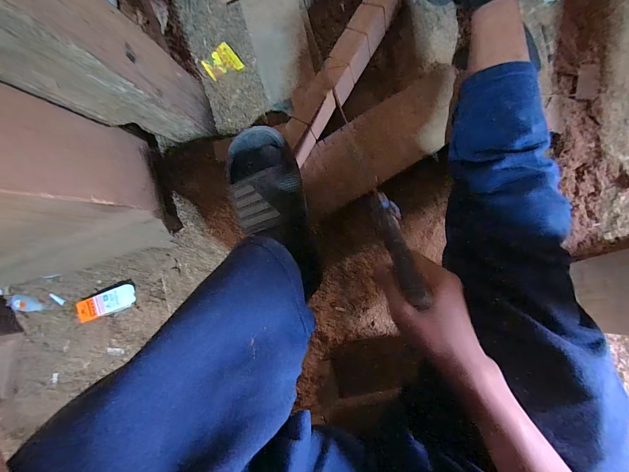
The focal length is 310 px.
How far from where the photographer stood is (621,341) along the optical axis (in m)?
0.520

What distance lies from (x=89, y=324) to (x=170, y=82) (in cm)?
52.3

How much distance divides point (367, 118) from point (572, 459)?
0.487 meters

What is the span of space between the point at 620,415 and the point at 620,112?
1.576 ft

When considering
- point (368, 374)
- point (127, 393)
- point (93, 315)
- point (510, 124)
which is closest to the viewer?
point (127, 393)

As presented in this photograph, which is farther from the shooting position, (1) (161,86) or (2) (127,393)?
(1) (161,86)

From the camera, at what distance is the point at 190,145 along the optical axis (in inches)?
23.42

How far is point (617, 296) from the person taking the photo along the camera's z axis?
15.52 inches

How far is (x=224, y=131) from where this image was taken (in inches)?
22.89

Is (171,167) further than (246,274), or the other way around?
(171,167)

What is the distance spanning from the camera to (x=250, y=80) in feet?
1.864

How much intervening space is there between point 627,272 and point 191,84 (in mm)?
664

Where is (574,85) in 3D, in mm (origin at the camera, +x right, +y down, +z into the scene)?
(437, -253, 525)

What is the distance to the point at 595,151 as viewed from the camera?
20.70 inches

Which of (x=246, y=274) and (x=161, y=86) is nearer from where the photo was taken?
(x=246, y=274)

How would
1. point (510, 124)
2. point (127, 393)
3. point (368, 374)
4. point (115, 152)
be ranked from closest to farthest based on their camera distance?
point (127, 393), point (510, 124), point (115, 152), point (368, 374)

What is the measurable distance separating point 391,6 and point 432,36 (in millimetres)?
97

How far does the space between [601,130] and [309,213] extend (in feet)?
1.665

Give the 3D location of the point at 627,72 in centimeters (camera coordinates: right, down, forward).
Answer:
(50.5, -26.3, 50.5)

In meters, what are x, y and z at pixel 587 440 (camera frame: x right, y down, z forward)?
(0.252, 0.188, 0.289)

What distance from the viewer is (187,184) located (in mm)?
602

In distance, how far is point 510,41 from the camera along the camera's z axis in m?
0.418

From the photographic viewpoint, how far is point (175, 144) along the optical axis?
1.950 feet
